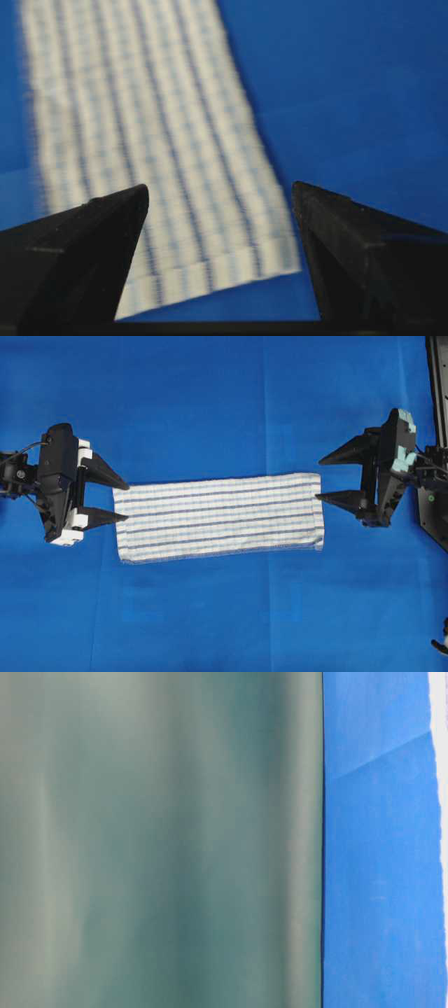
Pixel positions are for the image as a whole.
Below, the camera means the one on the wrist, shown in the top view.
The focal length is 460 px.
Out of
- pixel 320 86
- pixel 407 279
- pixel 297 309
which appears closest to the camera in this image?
pixel 407 279

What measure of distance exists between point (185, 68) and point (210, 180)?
79mm

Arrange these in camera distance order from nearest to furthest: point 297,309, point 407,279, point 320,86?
1. point 407,279
2. point 297,309
3. point 320,86

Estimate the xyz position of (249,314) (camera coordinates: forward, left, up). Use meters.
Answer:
(0.228, -0.014, -0.070)

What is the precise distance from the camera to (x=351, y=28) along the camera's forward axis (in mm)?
292

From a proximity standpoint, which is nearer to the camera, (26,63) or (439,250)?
(439,250)

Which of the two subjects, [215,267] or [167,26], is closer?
[215,267]

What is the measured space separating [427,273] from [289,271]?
158mm

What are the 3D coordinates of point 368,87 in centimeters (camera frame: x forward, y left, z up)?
(27.2, -8.8, 5.2)

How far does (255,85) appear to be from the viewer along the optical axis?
281 mm

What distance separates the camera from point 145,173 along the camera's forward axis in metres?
0.264

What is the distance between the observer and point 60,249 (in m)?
0.085

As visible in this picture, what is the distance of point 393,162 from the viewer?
0.822 feet

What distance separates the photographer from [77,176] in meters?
0.269

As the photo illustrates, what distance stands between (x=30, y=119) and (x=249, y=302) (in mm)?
178

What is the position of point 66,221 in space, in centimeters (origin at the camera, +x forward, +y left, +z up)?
(10.3, 3.5, -1.1)

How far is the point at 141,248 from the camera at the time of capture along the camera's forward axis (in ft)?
0.809

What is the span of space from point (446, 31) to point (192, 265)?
0.211 m

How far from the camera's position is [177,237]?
247 millimetres

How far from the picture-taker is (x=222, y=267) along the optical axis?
23.8 cm

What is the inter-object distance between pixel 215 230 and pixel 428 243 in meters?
0.164

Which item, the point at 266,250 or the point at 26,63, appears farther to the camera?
the point at 26,63

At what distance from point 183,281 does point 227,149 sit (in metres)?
0.079
